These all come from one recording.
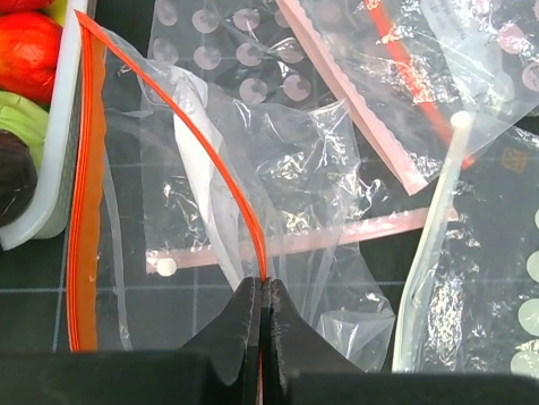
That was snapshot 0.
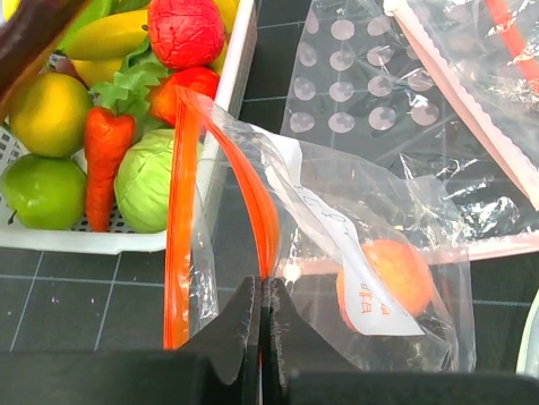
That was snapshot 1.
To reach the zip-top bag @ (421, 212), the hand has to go right.
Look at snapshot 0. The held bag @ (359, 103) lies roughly 24.9 centimetres from the fingertips.
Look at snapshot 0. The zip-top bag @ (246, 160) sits 24.2 centimetres from the gripper's fingertips.
